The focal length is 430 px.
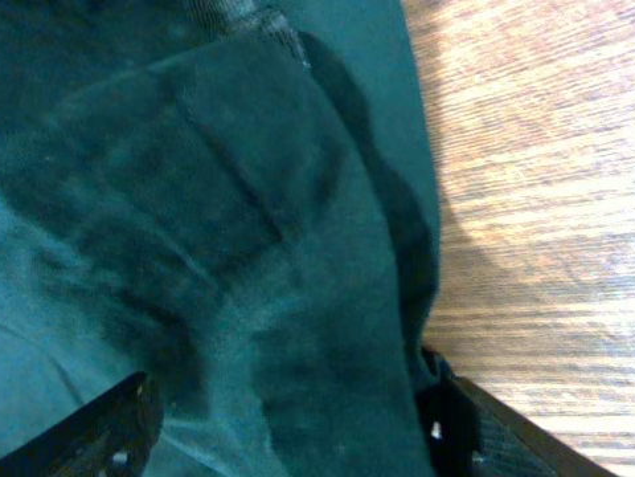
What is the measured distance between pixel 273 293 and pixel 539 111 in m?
0.075

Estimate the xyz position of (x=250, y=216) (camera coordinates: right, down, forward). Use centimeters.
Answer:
(-1.7, -0.5, 10.7)

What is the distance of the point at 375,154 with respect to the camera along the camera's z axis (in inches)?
4.00

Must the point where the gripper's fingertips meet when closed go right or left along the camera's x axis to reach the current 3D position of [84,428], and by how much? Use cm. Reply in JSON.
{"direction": "left", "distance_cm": 3.2}

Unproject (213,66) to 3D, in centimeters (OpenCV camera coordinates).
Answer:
(-2.4, -4.0, 9.9)

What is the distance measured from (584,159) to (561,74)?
0.69 inches

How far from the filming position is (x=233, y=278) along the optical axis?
0.114 meters

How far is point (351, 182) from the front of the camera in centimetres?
10.4

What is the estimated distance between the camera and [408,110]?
0.097 meters

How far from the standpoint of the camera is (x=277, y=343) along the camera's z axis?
12.0cm

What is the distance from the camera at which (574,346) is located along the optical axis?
0.097m

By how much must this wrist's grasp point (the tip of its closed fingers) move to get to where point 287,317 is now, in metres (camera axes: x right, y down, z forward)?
(-0.004, -0.013, 0.022)

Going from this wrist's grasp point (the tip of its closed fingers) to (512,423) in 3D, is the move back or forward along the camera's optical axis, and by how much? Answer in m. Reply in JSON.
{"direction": "back", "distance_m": 0.024}

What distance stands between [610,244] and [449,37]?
54 millimetres

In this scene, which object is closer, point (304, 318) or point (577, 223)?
point (577, 223)

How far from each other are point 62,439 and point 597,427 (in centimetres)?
10.8

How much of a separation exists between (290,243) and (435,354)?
4.6 cm

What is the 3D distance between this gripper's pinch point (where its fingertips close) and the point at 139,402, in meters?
0.033

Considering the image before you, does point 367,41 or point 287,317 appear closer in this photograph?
point 367,41

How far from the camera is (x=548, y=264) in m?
0.095

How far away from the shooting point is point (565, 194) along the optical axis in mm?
91

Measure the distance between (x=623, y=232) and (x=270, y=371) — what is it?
0.301ft

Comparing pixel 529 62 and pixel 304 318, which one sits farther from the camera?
pixel 304 318

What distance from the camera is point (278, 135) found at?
10.2 centimetres

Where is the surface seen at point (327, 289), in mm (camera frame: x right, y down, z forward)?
(2, 13, 111)
